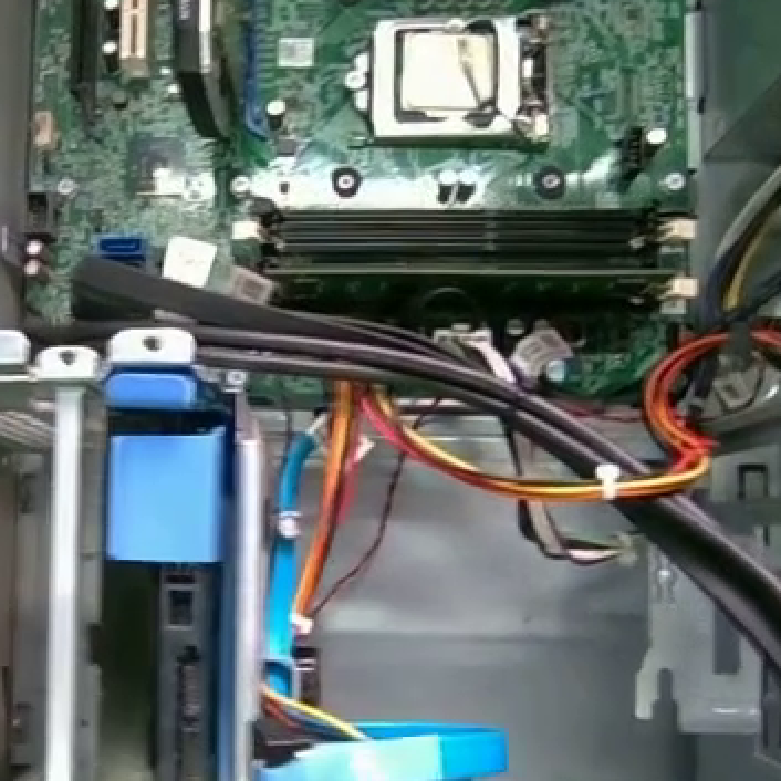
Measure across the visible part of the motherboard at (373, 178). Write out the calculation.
Actual size ~ 24.6 cm
Edge pixels: (29, 178), (693, 178)
Size in pixels = 693 - 29 = 664 px
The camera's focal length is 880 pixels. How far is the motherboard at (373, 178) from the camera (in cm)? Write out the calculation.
Distance from the camera = focal length * actual size / size in pixels = 880 * 24.6 / 664 = 32.6 cm
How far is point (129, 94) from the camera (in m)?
0.332
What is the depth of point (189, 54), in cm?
26.2
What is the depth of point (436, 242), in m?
0.313
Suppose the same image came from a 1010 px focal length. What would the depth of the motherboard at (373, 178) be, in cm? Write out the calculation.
Distance from the camera = focal length * actual size / size in pixels = 1010 * 24.6 / 664 = 37.4 cm
